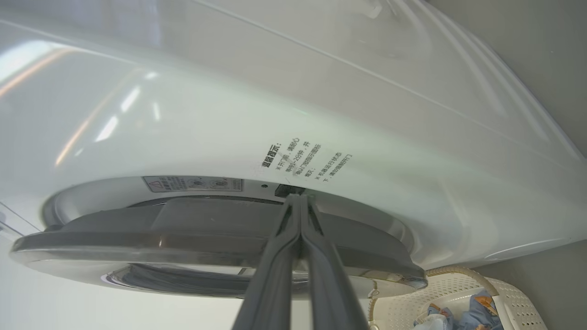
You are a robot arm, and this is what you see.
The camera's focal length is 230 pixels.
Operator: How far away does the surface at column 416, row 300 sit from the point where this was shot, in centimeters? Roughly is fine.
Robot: 46 cm
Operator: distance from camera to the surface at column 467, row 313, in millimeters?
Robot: 422 mm
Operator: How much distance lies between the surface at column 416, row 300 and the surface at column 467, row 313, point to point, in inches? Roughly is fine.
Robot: 4 in
